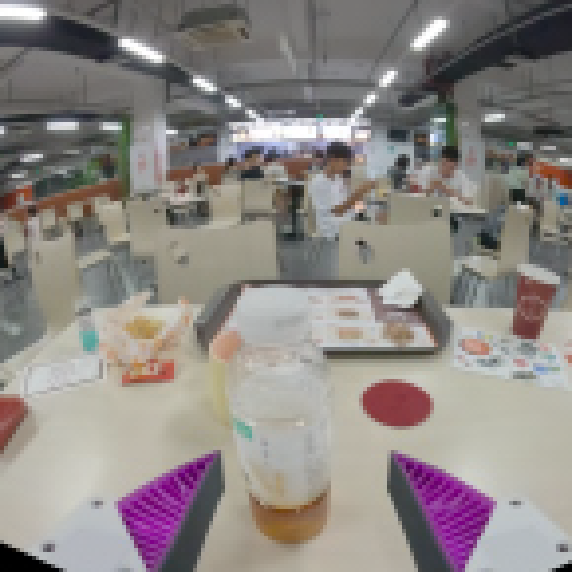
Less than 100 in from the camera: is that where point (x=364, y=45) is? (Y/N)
N

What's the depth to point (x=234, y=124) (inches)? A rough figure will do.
303

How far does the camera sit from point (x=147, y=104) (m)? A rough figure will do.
6.06

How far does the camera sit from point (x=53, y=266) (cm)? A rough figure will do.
116

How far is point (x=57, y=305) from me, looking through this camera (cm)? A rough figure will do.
122

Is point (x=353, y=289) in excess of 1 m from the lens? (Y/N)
N

